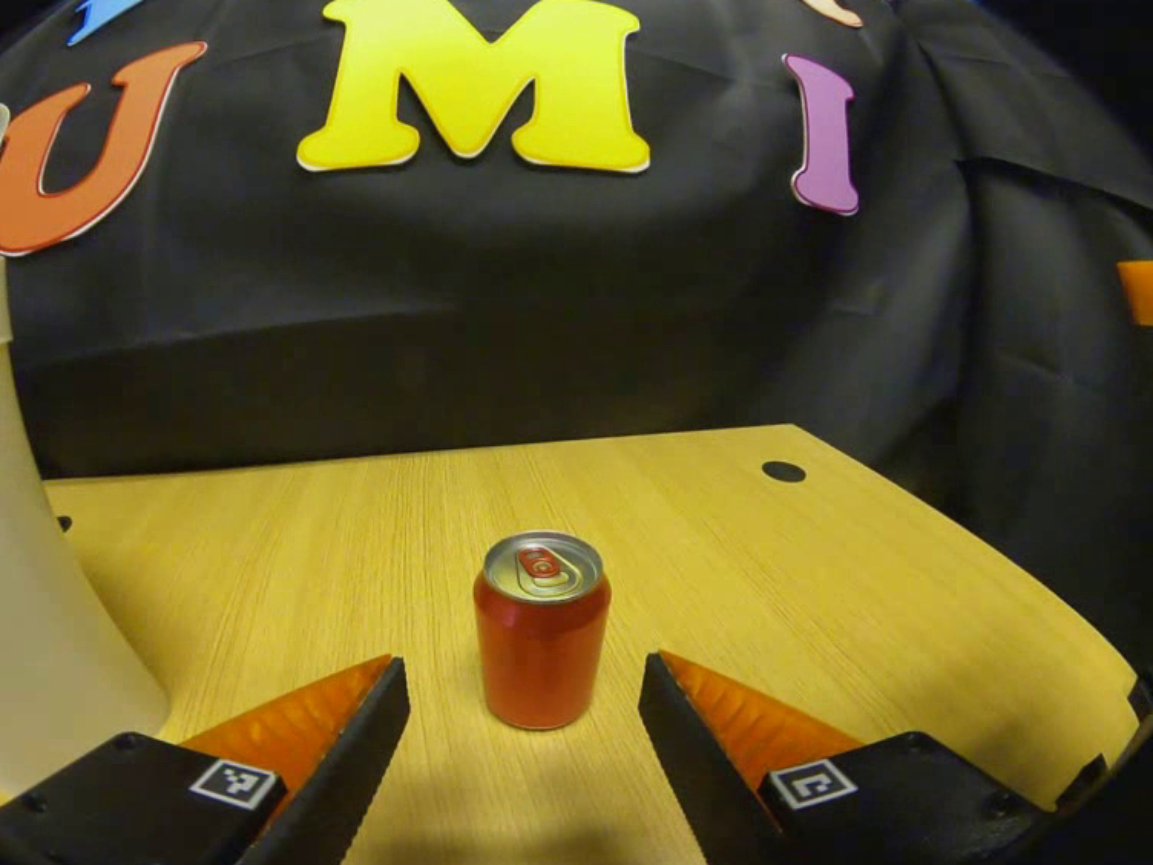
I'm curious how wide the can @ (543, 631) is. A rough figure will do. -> About 5 centimeters
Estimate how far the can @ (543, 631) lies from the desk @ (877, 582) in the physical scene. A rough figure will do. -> About 33 centimeters
